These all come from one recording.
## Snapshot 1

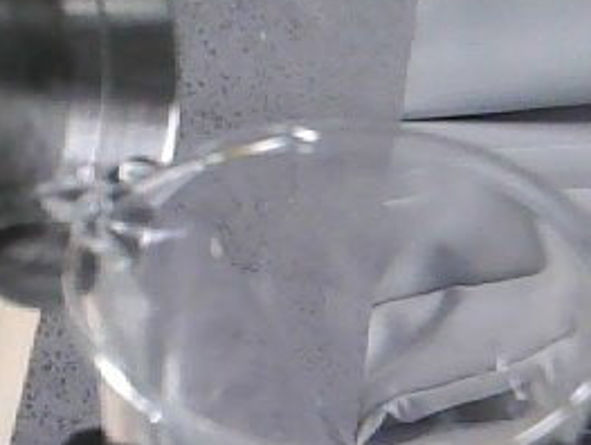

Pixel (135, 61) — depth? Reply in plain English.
Roughly 138mm from the viewpoint.
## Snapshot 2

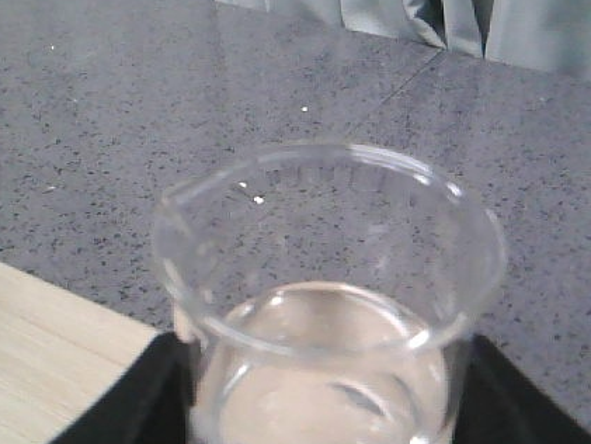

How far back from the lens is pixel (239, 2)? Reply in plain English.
Its depth is about 551mm.
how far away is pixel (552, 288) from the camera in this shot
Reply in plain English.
It's roughly 270mm from the lens.
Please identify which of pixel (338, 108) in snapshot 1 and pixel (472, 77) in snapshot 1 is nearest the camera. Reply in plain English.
The nearer one is pixel (338, 108) in snapshot 1.
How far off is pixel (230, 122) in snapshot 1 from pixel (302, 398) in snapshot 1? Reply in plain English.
335mm
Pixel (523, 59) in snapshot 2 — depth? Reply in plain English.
The depth is 455mm.
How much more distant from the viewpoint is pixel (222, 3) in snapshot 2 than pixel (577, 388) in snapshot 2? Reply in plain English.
Around 327mm deeper.
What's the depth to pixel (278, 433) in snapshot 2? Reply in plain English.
I'd say 98mm.
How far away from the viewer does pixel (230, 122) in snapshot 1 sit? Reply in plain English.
Close to 468mm.
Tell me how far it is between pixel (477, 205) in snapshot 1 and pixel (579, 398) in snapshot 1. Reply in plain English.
I'd say 25mm.
